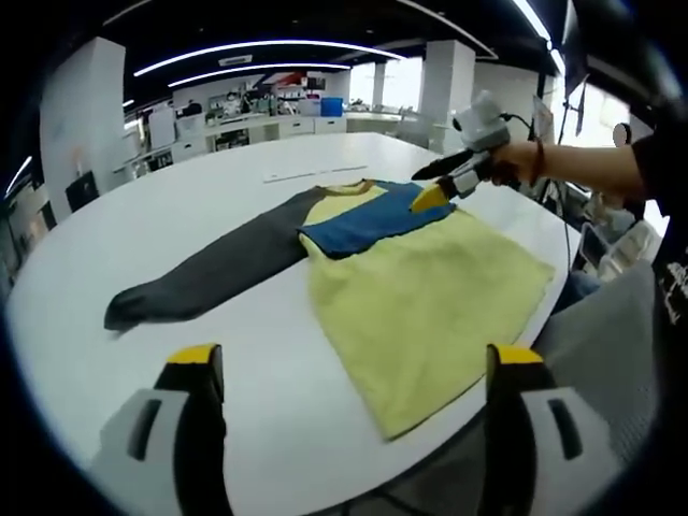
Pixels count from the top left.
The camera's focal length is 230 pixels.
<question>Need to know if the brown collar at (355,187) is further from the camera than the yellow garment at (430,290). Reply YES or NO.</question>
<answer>YES</answer>
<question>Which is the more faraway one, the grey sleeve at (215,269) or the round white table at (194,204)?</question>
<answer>the round white table</answer>
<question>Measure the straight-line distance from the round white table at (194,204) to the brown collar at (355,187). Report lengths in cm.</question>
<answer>37.4 centimeters</answer>
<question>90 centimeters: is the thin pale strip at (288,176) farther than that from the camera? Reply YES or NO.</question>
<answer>NO</answer>
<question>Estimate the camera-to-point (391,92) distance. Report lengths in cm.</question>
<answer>510.2 centimeters</answer>
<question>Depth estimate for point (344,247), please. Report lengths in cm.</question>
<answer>30.1 centimeters</answer>
